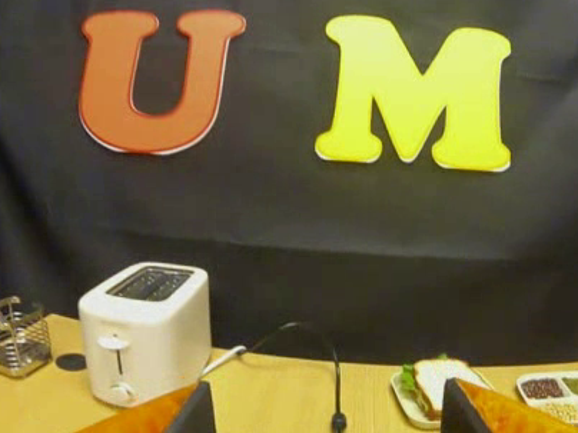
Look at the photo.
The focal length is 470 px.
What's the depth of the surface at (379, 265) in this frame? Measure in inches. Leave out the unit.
30.3
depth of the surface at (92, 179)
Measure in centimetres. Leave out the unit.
76.4
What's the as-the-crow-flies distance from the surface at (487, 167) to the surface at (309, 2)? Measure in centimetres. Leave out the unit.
46.2
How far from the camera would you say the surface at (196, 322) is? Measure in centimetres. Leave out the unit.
59.3
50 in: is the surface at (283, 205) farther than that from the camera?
nope
